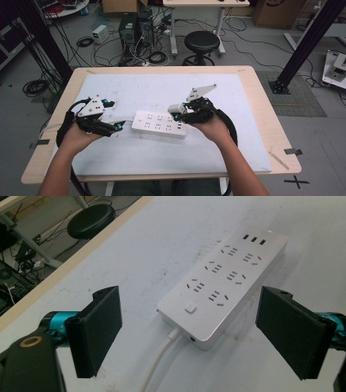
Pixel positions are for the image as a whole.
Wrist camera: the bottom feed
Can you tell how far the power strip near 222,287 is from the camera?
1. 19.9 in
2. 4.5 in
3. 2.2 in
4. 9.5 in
4
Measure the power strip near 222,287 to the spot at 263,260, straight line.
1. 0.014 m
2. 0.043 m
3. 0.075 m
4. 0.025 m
3
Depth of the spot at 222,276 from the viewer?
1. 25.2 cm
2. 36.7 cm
1
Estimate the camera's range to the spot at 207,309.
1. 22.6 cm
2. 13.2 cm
1
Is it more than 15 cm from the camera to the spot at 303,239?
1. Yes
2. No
1
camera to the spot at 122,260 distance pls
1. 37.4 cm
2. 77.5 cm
1
